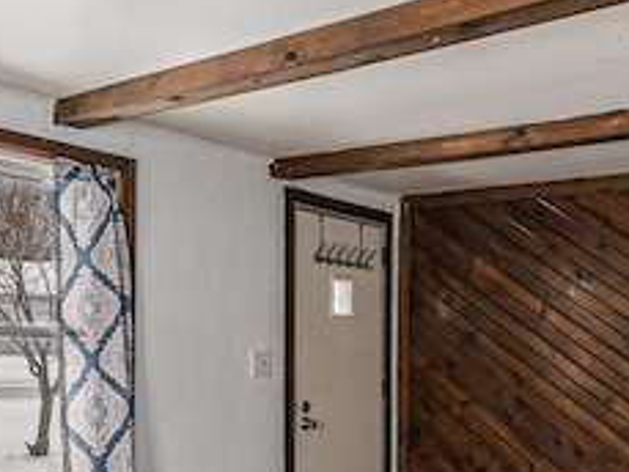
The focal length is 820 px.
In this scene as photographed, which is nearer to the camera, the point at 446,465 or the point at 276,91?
the point at 276,91

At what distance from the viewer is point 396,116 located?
3732mm

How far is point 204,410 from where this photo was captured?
411 cm

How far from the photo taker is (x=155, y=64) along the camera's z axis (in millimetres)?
3171

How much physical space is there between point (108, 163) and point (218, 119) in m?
0.52

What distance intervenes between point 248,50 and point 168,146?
130cm

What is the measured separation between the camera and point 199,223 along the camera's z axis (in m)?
4.22

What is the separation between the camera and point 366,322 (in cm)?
529

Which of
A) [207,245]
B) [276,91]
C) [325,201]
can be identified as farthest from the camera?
[325,201]

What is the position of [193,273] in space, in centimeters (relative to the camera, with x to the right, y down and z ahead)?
(-59, 20, 416)

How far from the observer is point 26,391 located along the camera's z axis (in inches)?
139

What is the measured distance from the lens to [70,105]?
11.8 ft

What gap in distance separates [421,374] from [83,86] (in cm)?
290

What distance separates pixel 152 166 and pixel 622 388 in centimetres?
280

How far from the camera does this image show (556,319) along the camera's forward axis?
478 centimetres

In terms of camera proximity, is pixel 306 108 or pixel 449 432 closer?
pixel 306 108

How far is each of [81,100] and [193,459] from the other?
174cm

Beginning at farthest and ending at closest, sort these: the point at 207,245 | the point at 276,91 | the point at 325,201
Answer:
the point at 325,201
the point at 207,245
the point at 276,91

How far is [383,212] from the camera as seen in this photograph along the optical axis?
5475 mm

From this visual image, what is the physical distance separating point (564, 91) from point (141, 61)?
5.29 feet

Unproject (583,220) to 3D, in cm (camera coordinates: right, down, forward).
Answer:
(158, -8, 476)

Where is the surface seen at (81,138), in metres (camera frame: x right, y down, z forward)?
(-0.99, -0.39, 3.74)

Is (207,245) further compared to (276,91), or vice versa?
(207,245)
